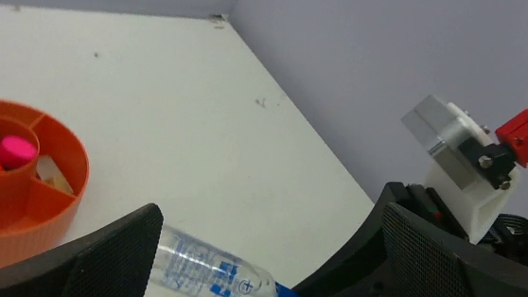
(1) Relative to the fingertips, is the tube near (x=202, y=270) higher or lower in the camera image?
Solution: The tube near (x=202, y=270) is lower in the camera image.
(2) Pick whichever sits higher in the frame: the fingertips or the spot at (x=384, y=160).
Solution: The spot at (x=384, y=160) is higher in the frame.
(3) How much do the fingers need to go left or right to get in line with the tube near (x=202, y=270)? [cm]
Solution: Approximately 3.8 centimetres left.
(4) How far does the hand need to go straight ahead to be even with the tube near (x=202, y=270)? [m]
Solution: Looks like 0.012 metres.
